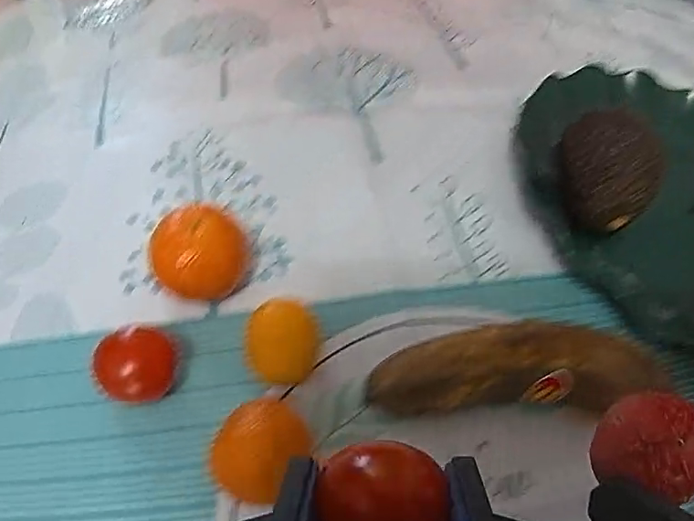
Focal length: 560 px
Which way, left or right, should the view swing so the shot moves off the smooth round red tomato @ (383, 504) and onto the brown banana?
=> right
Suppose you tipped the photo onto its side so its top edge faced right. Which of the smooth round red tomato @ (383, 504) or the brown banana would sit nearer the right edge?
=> the brown banana
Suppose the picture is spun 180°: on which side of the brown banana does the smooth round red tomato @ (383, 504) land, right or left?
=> right
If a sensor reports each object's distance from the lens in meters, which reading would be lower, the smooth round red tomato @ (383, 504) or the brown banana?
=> the smooth round red tomato
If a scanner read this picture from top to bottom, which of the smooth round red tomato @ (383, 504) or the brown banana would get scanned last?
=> the smooth round red tomato
